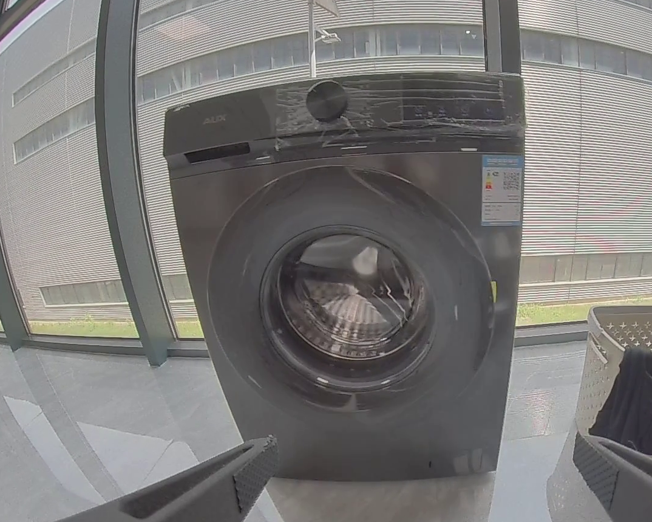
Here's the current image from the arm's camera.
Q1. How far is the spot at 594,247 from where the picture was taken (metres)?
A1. 0.957

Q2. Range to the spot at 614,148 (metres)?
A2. 0.836

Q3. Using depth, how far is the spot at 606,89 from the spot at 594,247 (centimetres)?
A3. 63.8

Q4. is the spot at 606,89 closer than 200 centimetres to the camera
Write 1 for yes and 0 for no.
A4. 1

